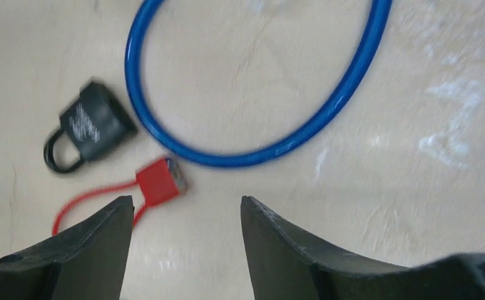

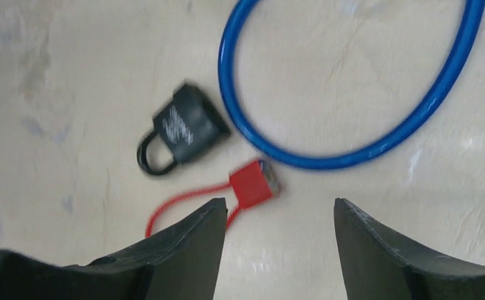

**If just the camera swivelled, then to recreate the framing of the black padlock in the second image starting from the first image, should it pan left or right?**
Left.

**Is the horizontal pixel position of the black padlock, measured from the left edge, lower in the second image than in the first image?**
No.

